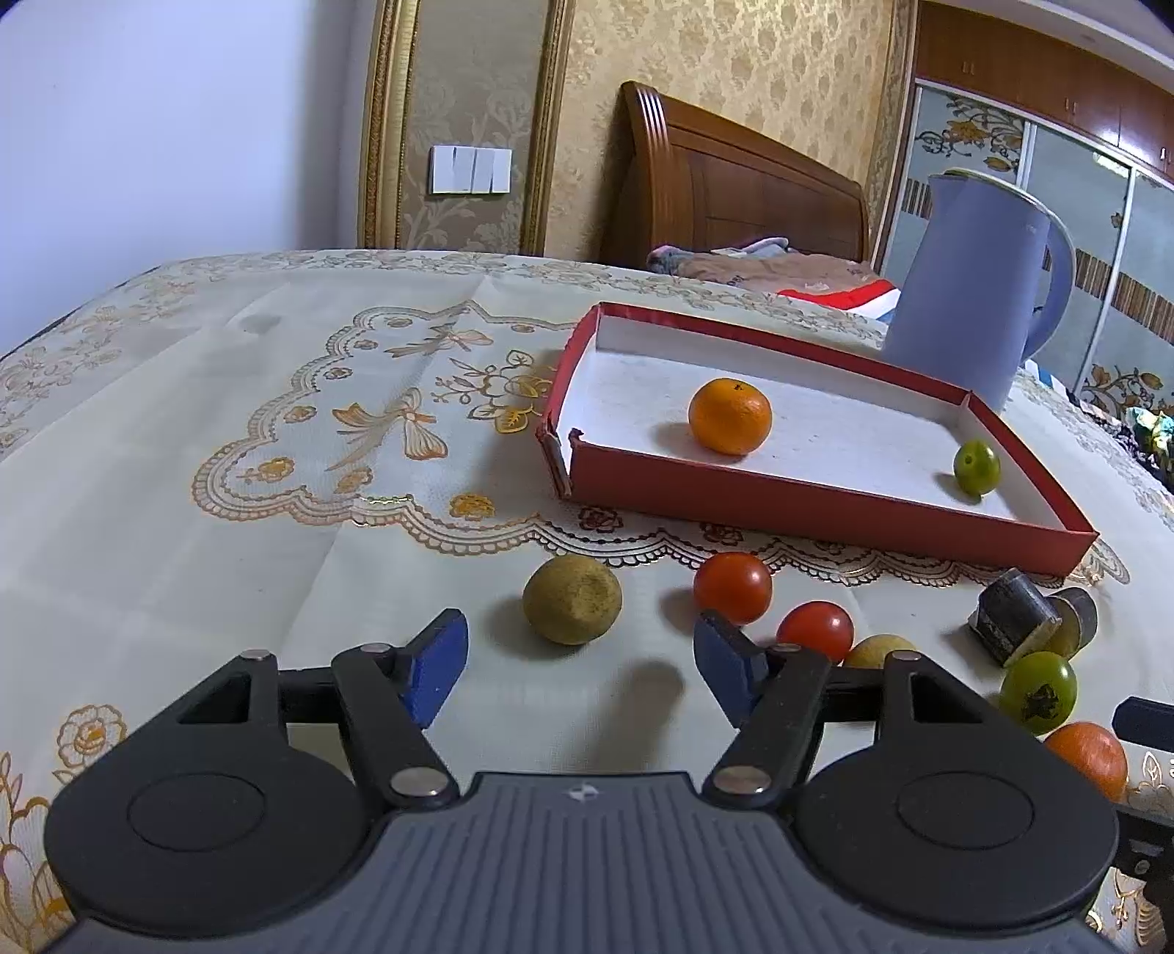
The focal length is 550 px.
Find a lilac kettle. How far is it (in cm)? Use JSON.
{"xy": [963, 326], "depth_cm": 39.7}
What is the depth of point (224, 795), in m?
0.050
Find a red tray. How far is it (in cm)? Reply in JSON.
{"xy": [853, 461], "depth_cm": 29.5}
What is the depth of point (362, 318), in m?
0.387
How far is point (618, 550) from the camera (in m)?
0.210
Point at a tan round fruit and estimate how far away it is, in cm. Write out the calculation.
Position in the image: (572, 601)
Edges: (534, 574), (611, 625)
Span in pixels = √((611 − 534)² + (625 − 574)²) = 92 px
Physical span ≈ 2.8 cm
Depth = focal length × physical span / span in pixels = 550 × 2.8 / 92 = 16.7 cm
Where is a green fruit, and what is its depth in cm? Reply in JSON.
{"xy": [976, 465], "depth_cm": 27.4}
